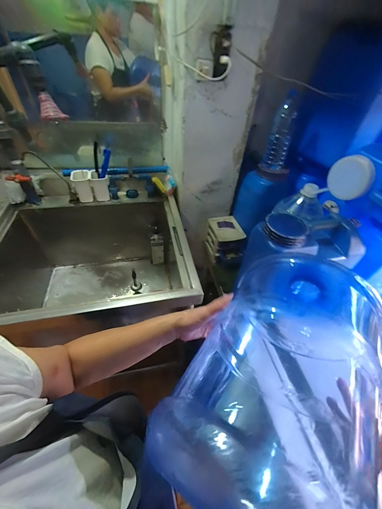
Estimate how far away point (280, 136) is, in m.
0.76
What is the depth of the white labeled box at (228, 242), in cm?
107.4
